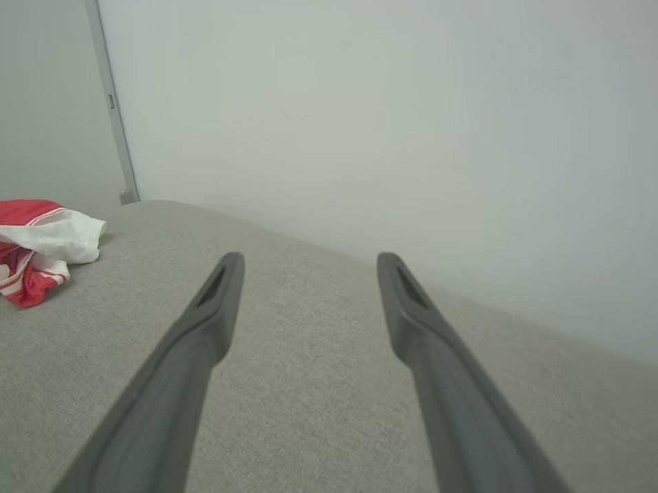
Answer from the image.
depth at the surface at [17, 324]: 12.7 inches
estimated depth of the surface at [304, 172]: 27.3 inches
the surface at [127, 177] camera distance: 39.2 inches
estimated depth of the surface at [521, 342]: 14.6 inches
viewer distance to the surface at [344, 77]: 22.8 inches
